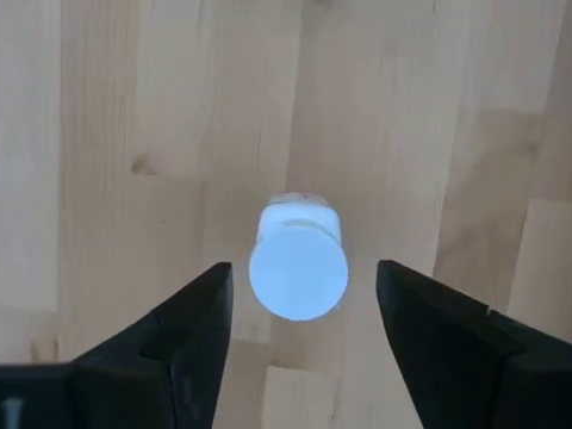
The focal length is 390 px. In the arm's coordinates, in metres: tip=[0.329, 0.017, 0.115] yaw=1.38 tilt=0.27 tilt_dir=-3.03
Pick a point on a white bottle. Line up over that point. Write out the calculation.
White bottle: at (298, 265)
Spot straight below the gripper: (306, 249)
Error right in the image ~ -0.004 m
Error up in the image ~ -0.007 m
Image right, in the arm's axes = (cos(yaw), sin(yaw)) = (cos(1.38), sin(1.38)) = (0.190, 0.982)
Image up, in the arm's axes = (-sin(yaw), cos(yaw)) = (-0.982, 0.190)
Move = error right * image right + error up * image up = -0.004 * (0.190, 0.982) + (-0.007) * (-0.982, 0.190) = (0.006, -0.005) m
Goal = tip + move = (0.329, 0.017) + (0.006, -0.005) = (0.335, 0.012) m
Distance to move = sqrt(0.006**2 + (-0.005)**2) = 0.008 m
Lined up to begin with (within 0.02 m)? 0.008 < 0.02, so yes
